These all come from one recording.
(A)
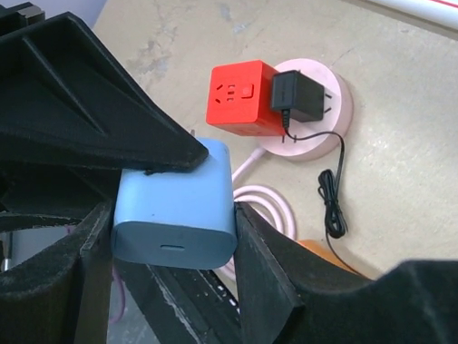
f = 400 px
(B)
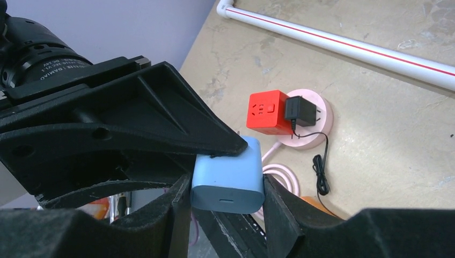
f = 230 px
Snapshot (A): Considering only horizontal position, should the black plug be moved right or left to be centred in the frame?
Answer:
Left
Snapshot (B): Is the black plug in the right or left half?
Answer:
Right
